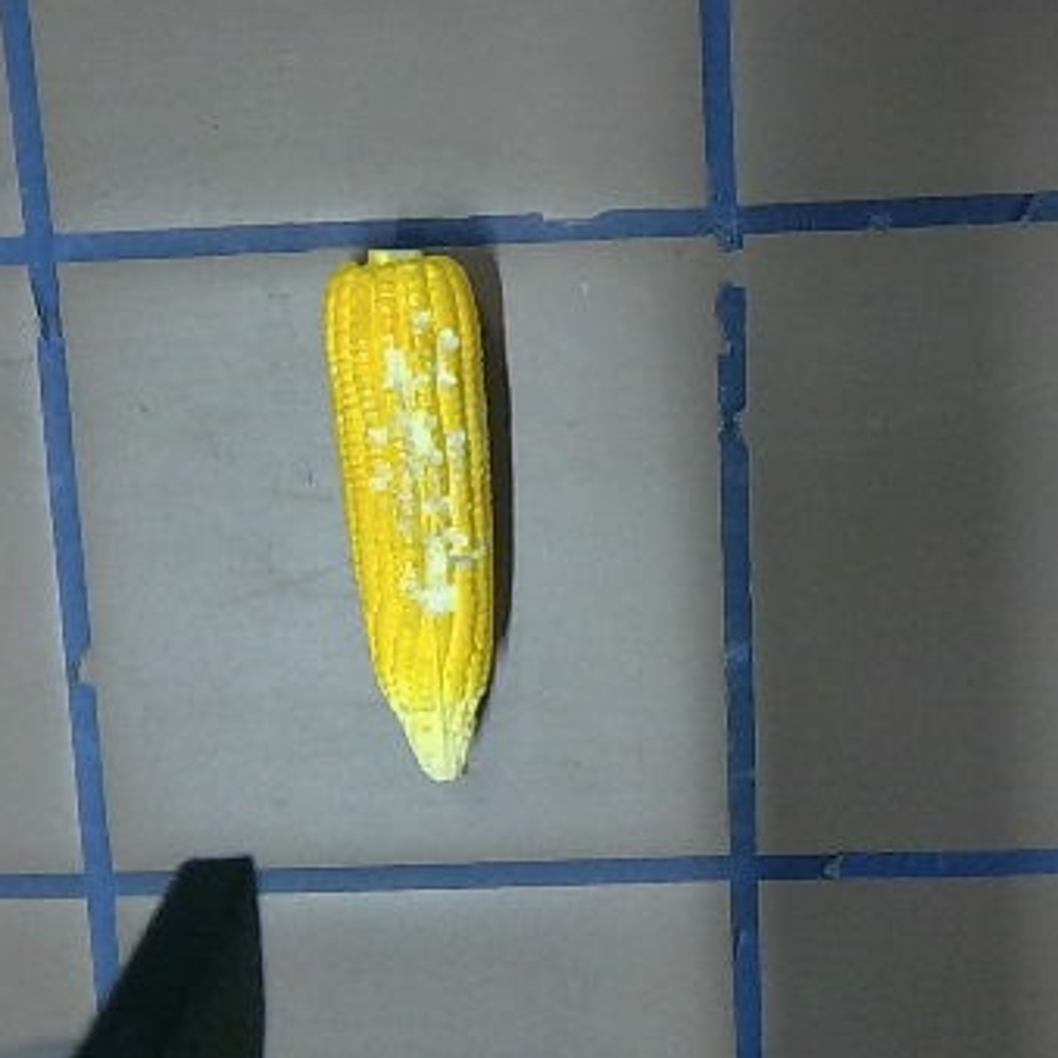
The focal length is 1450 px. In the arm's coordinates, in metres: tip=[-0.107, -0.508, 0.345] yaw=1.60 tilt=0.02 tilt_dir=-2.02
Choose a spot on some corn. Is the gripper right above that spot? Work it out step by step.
Corn: at (404, 360)
Where the gripper would land: (638, 429)
Offset right in the picture ≈ -0.074 m
Offset up in the picture ≈ 0.031 m
Picture right, in the arm's axes = (cos(yaw), sin(yaw)) = (cos(1.60), sin(1.60)) = (-0.029, 1.000)
Picture up, in the arm's axes = (-sin(yaw), cos(yaw)) = (-1.000, -0.029)
Move = offset right · picture right + offset up · picture up = -0.074 · (-0.029, 1.000) + 0.031 · (-1.000, -0.029) = (-0.029, -0.075) m
Target = tip + move = (-0.107, -0.508) + (-0.029, -0.075) = (-0.136, -0.583) m
Distance to move = √((-0.029)² + (-0.075)²) = 0.080 m
Lined up (within 0.02 m)? 0.080 ≥ 0.02, so no
